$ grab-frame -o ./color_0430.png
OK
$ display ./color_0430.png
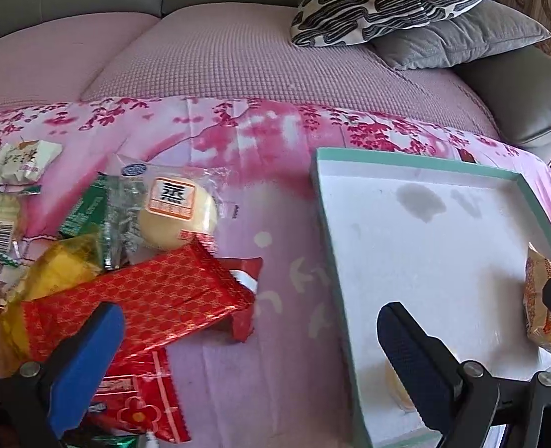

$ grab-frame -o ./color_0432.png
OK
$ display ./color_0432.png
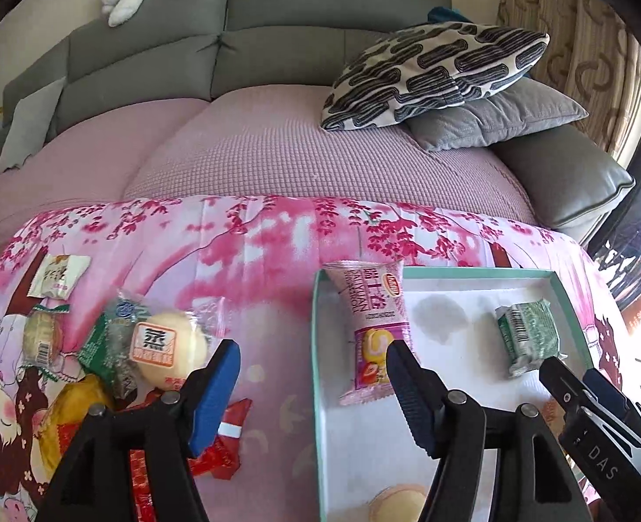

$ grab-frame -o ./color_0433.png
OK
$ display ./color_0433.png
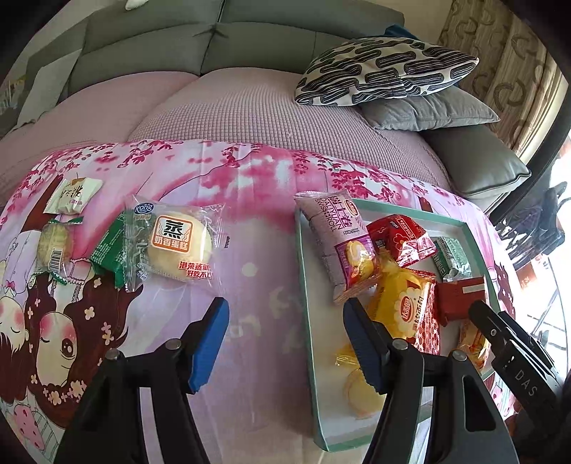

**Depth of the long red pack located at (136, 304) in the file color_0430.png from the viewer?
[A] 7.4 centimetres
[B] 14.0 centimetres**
B

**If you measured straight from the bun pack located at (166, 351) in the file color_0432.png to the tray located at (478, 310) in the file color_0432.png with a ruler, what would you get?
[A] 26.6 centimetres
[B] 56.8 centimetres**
A

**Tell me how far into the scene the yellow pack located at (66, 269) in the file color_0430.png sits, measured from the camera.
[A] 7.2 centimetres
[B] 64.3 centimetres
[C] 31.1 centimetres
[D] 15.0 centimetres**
D

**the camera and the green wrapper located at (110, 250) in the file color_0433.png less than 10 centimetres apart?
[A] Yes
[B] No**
B

